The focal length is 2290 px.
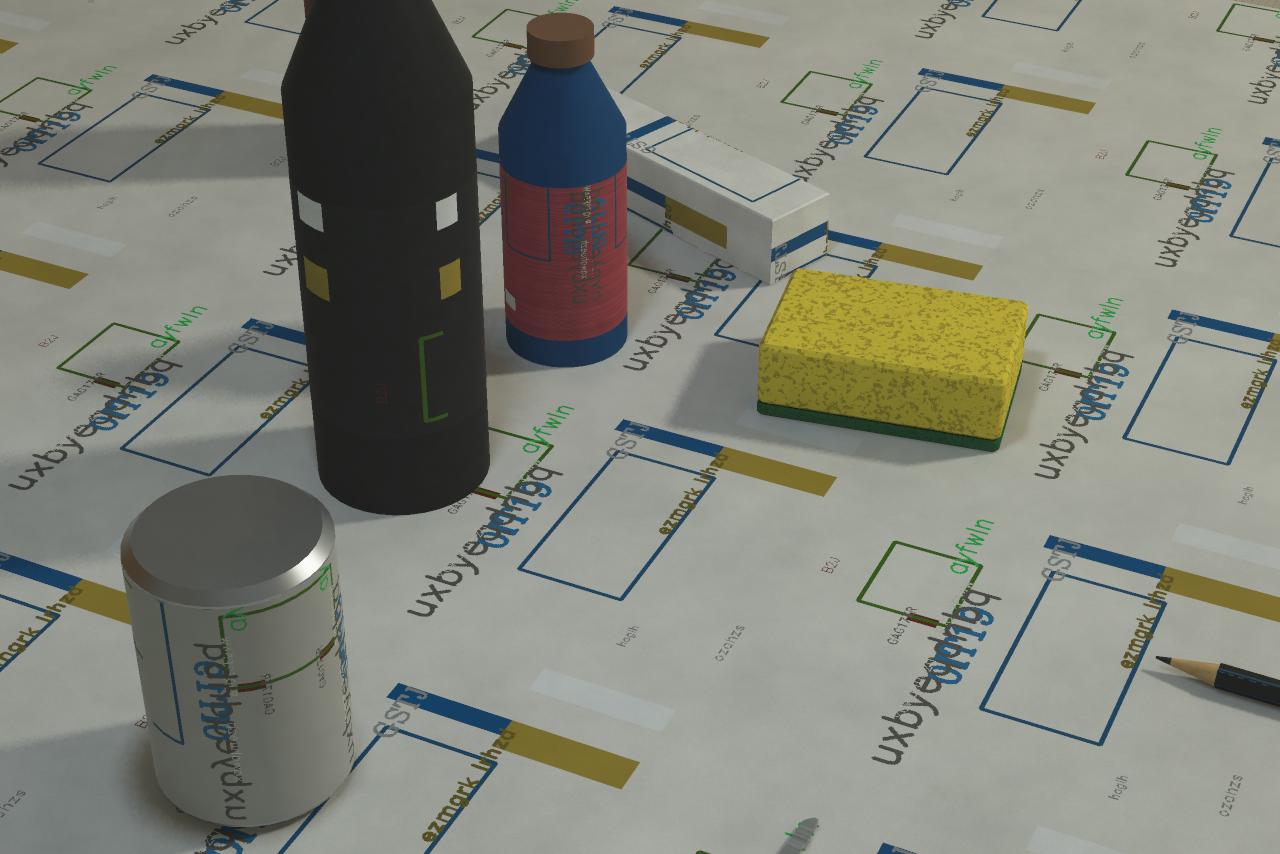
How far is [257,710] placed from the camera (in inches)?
31.23

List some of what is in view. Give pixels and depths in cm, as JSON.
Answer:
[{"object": "can", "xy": [241, 648], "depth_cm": 77.6}, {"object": "box", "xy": [721, 196], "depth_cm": 114.0}]

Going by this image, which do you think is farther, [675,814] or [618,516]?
[618,516]

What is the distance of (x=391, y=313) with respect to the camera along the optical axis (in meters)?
0.93

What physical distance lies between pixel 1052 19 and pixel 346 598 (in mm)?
673

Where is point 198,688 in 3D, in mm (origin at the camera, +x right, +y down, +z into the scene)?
(-152, 90, 787)

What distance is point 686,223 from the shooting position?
3.833 ft

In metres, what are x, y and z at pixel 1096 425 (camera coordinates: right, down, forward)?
(0.207, -0.001, 1.039)

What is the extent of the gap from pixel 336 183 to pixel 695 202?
0.987 ft

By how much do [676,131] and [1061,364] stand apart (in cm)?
24.7

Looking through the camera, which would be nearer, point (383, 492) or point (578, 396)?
point (383, 492)

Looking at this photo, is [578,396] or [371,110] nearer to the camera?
[371,110]

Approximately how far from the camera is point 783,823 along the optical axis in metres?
0.83

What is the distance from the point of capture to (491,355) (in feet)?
3.57

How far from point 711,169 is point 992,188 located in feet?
0.54

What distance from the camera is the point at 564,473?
1.01 metres

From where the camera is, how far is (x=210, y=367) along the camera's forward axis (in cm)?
107.9

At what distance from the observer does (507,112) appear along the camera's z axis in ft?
3.38
